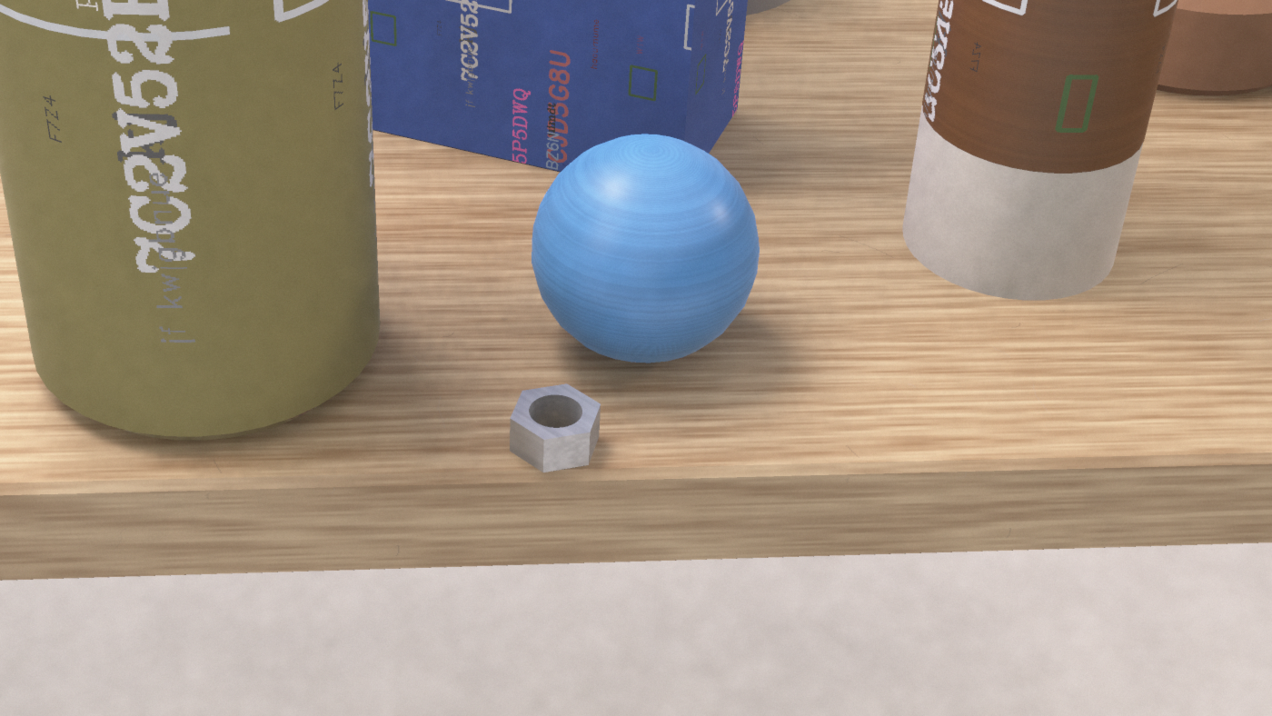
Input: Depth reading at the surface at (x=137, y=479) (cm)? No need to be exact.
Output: Around 42 centimetres.
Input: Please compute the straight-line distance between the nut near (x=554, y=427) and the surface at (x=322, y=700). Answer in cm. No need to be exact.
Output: Around 116 centimetres.
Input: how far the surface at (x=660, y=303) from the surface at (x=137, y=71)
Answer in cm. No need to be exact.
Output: Around 13 centimetres.
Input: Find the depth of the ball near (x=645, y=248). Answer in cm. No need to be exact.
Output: Around 43 centimetres.
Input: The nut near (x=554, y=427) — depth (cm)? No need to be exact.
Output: Around 45 centimetres.
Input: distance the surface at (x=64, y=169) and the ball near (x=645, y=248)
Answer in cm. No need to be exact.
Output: Around 13 centimetres.
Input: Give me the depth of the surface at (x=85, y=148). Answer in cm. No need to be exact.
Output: Around 38 centimetres.
